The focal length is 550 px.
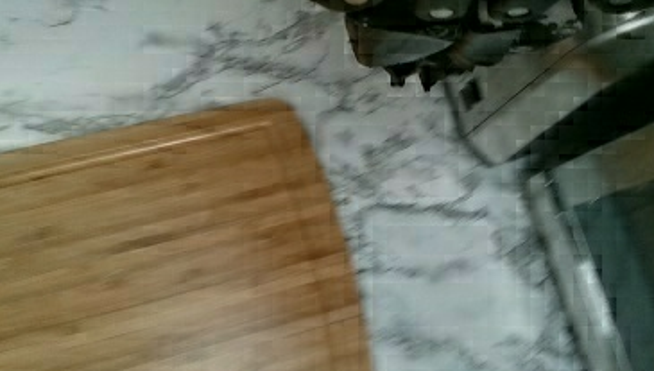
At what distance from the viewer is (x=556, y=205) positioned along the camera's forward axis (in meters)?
0.369

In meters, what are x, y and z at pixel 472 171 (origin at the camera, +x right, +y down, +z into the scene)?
(0.113, -0.011, 0.431)

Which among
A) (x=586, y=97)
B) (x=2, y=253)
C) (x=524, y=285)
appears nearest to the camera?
(x=586, y=97)

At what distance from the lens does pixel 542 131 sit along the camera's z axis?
33.8 cm

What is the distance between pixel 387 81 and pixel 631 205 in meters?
0.195

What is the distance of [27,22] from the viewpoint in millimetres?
418

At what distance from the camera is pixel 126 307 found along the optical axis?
0.364 m

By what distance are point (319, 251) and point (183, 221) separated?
97 millimetres

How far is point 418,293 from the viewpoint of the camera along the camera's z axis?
0.406m

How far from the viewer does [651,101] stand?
0.305 meters

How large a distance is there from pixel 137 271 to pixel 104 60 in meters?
0.166

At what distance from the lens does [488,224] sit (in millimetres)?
424

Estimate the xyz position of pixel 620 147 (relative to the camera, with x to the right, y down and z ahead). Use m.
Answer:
(0.162, -0.021, 0.310)

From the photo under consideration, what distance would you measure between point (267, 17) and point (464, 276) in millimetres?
253

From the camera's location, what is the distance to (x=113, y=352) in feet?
1.170

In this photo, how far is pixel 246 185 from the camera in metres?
0.390

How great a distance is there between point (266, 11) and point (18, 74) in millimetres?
192

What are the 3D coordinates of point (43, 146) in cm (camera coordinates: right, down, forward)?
(-19.6, -2.7, 38.1)

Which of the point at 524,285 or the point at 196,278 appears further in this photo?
the point at 524,285

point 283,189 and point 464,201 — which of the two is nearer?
point 283,189

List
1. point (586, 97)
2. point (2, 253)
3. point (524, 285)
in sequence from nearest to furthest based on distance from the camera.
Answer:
point (586, 97) → point (2, 253) → point (524, 285)

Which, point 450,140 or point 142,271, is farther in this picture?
point 450,140

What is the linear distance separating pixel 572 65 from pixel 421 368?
0.227 meters
